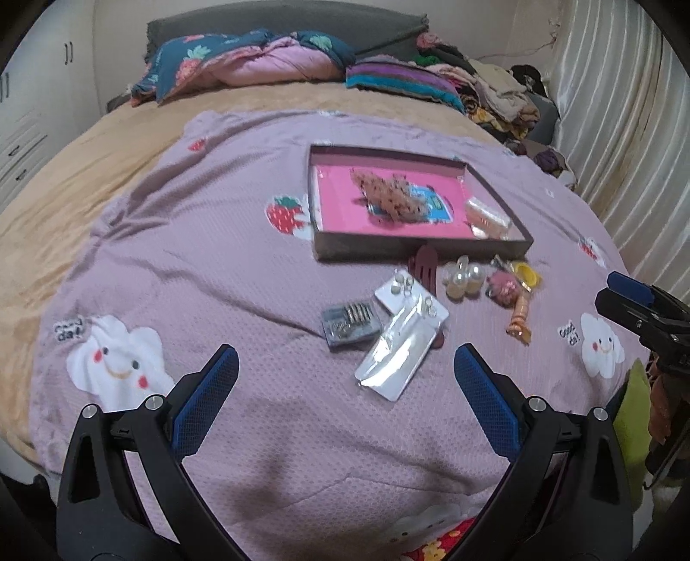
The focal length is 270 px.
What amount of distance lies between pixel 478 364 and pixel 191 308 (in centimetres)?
22.8

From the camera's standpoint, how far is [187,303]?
0.708 ft

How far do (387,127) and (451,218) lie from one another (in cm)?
37.4

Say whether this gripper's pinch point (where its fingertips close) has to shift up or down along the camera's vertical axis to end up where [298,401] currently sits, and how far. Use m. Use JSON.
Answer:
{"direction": "down", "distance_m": 0.057}

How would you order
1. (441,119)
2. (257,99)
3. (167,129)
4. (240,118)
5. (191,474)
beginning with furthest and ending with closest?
1. (441,119)
2. (257,99)
3. (167,129)
4. (240,118)
5. (191,474)

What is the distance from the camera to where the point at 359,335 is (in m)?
0.209

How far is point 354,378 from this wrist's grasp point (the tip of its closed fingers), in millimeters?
82

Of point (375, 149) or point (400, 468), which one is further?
point (375, 149)

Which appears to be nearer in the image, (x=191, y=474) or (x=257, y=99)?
(x=191, y=474)

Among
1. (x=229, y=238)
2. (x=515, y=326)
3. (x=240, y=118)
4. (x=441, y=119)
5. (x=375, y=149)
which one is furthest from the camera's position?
(x=441, y=119)

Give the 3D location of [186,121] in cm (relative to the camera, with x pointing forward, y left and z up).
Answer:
(59.0, 47.0, 45.6)

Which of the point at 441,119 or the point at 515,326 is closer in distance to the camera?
the point at 515,326

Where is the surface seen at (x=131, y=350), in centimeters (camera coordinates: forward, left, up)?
(17.6, 19.2, -6.8)

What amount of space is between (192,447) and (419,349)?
0.180 metres

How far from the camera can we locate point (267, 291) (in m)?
0.238

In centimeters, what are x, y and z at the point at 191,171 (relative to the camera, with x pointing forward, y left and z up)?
(34.9, 24.2, 16.5)

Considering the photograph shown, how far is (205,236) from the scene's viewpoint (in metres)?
0.277

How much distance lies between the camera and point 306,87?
0.936m

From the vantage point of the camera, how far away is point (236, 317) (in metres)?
0.216

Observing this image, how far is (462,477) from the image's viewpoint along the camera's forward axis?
0.499ft

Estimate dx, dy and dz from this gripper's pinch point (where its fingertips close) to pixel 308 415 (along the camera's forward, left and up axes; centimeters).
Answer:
(4.1, 2.6, -6.6)

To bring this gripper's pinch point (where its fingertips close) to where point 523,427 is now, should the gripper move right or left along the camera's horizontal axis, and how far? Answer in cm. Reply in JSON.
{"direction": "right", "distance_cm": 5.3}

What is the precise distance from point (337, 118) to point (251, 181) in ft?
1.195

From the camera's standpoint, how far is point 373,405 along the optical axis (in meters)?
0.185

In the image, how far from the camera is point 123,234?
256mm

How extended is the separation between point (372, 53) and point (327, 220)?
6.407ft

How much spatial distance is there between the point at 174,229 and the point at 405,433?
0.332 metres
